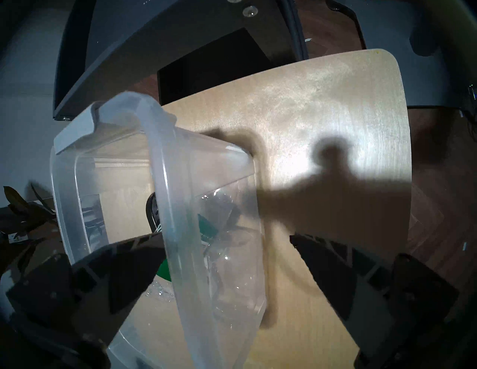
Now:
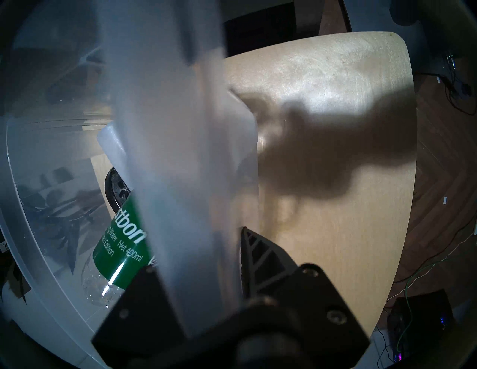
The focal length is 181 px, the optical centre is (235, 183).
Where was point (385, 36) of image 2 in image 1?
[369, 55]
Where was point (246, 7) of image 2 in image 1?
[199, 38]
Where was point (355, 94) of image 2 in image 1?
[330, 124]
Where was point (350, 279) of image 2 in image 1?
[328, 337]
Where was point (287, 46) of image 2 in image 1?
[260, 76]
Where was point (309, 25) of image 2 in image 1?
[280, 53]
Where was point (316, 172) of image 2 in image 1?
[287, 209]
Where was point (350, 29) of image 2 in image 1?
hidden
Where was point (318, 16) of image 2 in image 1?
[283, 40]
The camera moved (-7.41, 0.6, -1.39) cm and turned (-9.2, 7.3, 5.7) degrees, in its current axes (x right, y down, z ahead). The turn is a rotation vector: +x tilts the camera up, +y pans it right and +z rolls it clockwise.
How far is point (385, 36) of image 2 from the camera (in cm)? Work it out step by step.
Match in image 1: (369, 55)
Lens distortion: too large to triangulate
Depth ≈ 15.8 cm
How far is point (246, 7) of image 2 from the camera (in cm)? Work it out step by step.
Match in image 1: (199, 38)
Lens distortion: too large to triangulate
Depth ≈ 13.4 cm
